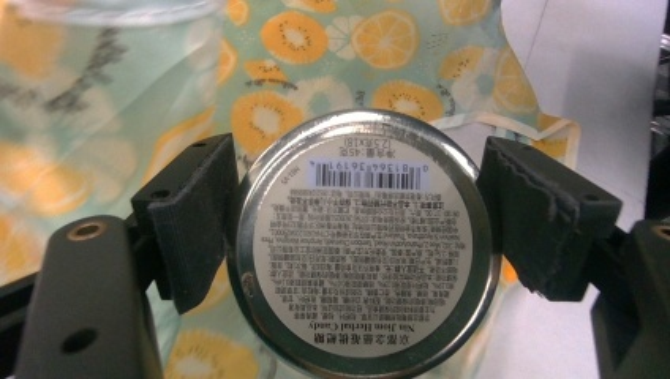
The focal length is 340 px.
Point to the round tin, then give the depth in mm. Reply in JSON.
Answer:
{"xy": [364, 240], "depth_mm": 80}

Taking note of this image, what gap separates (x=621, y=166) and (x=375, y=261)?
0.853 ft

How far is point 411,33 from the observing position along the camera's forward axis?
0.25m

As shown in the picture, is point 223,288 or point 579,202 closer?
point 579,202

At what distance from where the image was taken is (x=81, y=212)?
0.595ft

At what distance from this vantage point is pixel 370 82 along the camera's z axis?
0.24 m

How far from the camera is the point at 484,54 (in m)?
0.23

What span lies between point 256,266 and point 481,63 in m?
0.22

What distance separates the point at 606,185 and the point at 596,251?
21.8 centimetres

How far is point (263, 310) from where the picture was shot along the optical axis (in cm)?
7.9

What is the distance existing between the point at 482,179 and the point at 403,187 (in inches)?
0.94

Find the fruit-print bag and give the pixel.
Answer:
(95, 119)

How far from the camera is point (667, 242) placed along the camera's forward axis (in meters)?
0.06

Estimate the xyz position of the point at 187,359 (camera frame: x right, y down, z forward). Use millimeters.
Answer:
(-71, 82, 164)

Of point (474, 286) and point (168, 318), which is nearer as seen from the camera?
point (474, 286)

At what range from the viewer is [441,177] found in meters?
0.08

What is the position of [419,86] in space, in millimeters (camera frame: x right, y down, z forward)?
(60, -73, 241)

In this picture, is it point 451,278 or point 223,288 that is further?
point 223,288

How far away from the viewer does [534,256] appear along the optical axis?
76 mm
